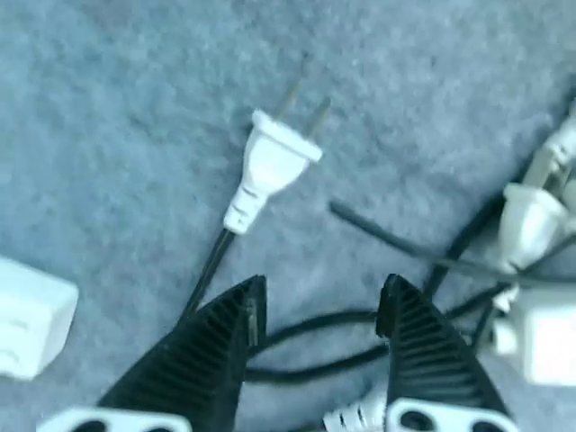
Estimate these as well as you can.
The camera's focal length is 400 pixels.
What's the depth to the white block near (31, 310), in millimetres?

The camera is 135 millimetres from the white block near (31, 310).

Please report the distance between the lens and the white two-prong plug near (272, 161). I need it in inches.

Depth: 5.4 inches.

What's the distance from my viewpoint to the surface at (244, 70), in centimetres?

That's 13.4 centimetres.

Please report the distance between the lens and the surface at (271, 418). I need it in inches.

6.5 inches from the camera.

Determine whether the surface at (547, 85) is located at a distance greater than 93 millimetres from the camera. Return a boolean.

True

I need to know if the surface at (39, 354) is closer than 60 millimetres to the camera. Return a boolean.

False

